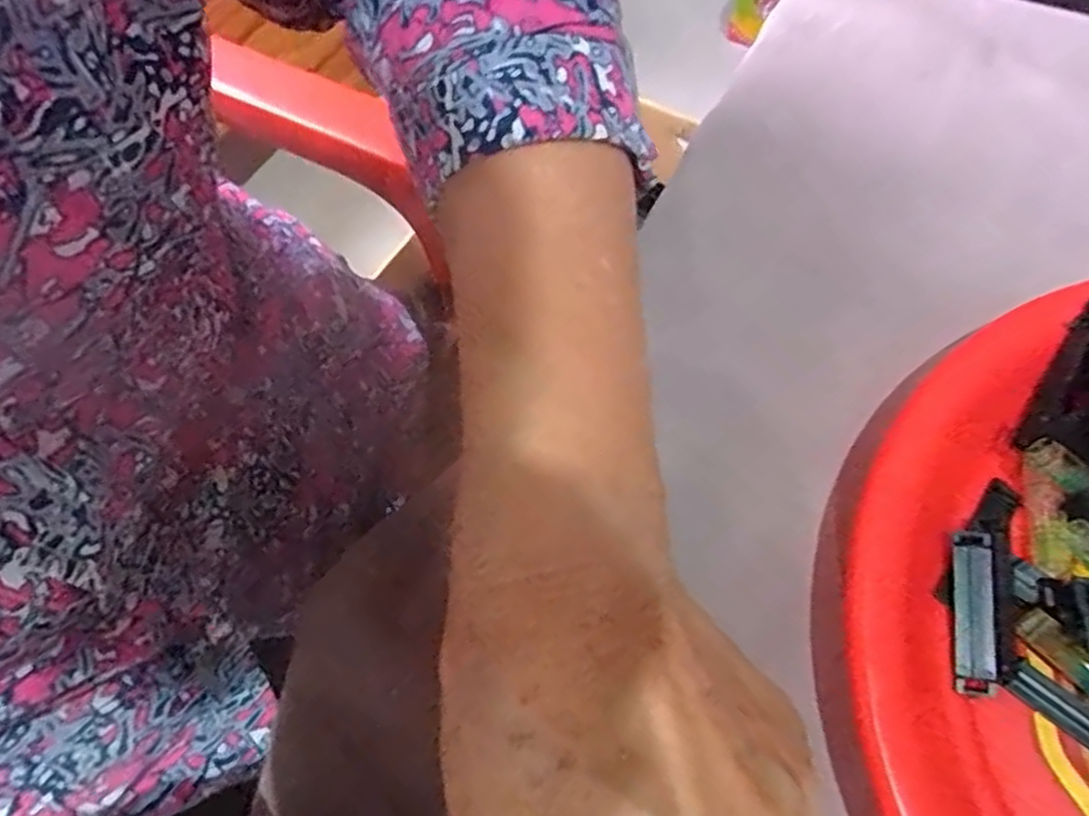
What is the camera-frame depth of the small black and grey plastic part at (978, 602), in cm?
21.2
